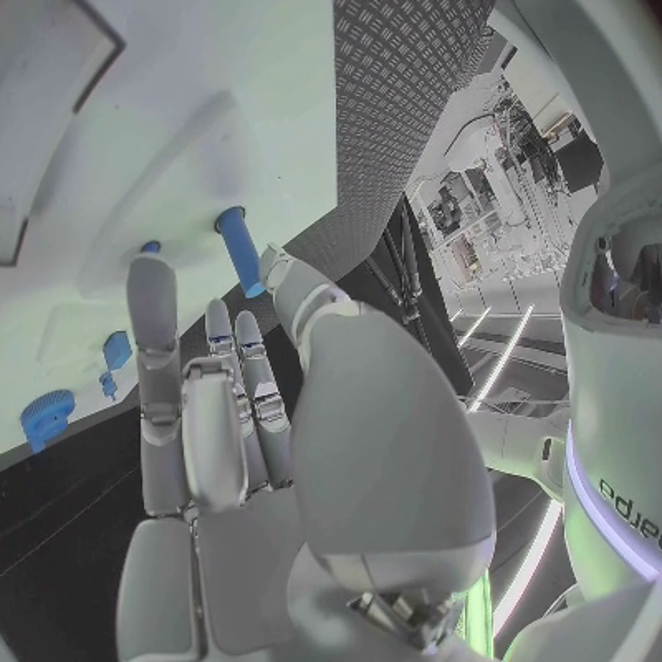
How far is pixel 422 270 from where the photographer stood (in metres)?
1.361

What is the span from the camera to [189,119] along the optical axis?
6.1 centimetres

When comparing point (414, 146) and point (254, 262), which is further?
point (414, 146)

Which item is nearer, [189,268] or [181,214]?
[181,214]

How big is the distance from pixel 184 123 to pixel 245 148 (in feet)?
0.118

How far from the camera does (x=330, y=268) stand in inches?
17.77

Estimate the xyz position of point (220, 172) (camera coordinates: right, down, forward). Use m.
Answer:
(-0.053, -0.064, 0.094)

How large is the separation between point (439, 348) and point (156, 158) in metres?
1.535

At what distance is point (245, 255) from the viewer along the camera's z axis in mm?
116

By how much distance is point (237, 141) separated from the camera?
86mm

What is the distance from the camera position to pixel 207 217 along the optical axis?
110 mm

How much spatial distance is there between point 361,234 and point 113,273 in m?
0.350

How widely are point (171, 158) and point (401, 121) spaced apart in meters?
0.162

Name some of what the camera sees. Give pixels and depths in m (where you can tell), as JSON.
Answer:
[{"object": "blue peg", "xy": [239, 250], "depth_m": 0.116}, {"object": "board", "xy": [172, 91]}]

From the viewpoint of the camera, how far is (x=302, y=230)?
0.730 ft

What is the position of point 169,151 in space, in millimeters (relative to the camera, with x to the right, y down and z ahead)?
(-61, -58, 63)

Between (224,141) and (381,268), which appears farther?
(381,268)

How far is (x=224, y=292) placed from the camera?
0.220 meters
